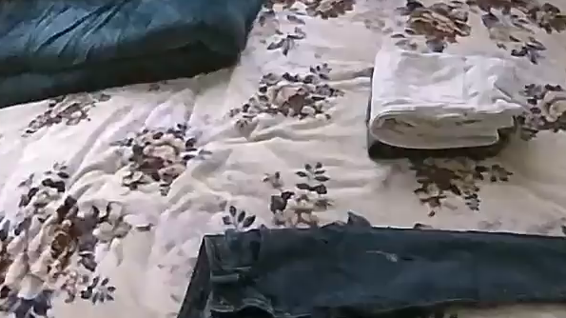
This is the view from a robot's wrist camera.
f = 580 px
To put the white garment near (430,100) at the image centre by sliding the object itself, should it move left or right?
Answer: Left.
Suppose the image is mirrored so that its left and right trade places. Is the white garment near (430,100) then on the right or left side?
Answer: Left.
